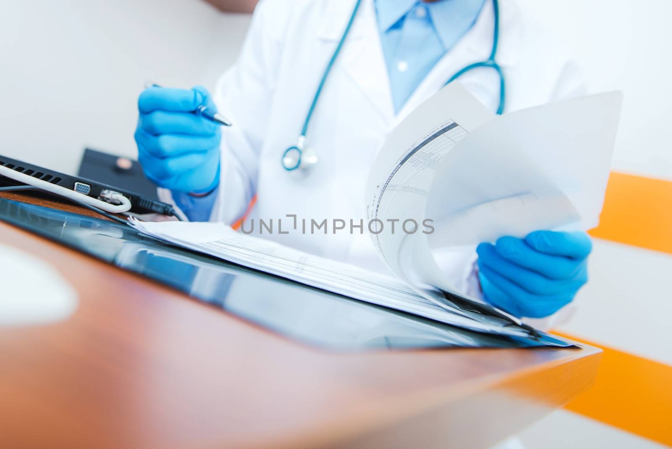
1. i need the depth for the blue latex glove at 534,271
Measure in mm.
The camera is 492 mm from the blue latex glove at 534,271.
2. I'd like to know which is nearer the camera: the silver pen at 202,110 or the white paper sheet at 308,271.
Should be the white paper sheet.
3. Say which is nearer to the lens: the surface at 332,91 or the surface at 414,199.
Looks like the surface at 414,199.
4. What distance separates the surface at 495,45 from the camera, in mm?
Estimated at 741 mm.
5. Tell me the distance between the camera and the surface at 338,182. Measure in mm.
Maybe 739 mm.
6. What is the distance between the surface at 414,199 and the white paper sheet at 308,271, measured point to point, in mm?
Around 104 mm, point to point.
